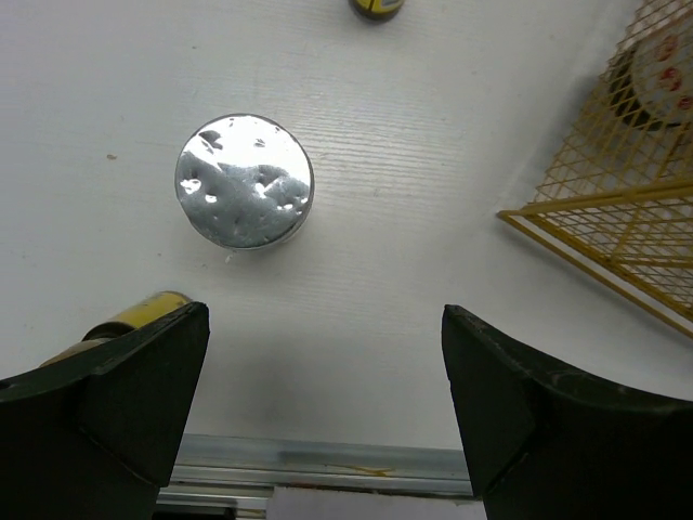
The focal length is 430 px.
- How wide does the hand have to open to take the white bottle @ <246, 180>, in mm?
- 58 millimeters
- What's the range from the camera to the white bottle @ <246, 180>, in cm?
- 17.6 centimeters
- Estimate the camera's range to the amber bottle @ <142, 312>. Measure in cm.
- 24.5 centimeters
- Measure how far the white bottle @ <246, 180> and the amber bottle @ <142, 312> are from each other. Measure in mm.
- 120 millimeters
